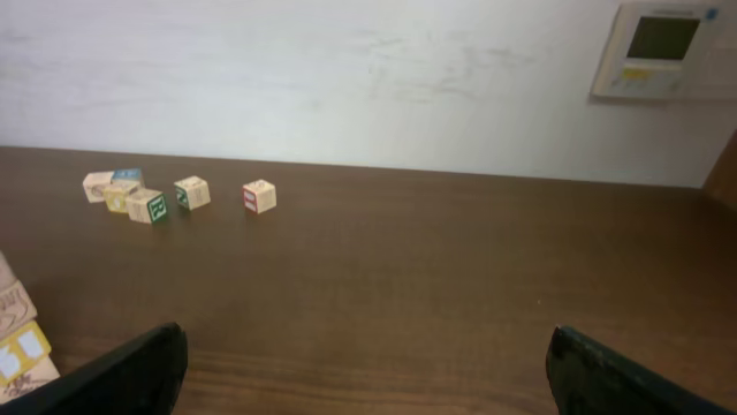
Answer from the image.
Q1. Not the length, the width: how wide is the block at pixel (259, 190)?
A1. Around 4.0 centimetres

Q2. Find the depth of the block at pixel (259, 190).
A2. Around 47.2 centimetres

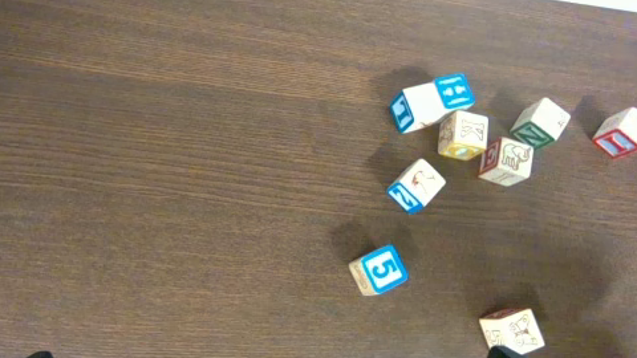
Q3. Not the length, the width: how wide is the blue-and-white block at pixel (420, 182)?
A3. Around 4.1 centimetres

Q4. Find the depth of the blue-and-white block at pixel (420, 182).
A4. Around 35.4 centimetres

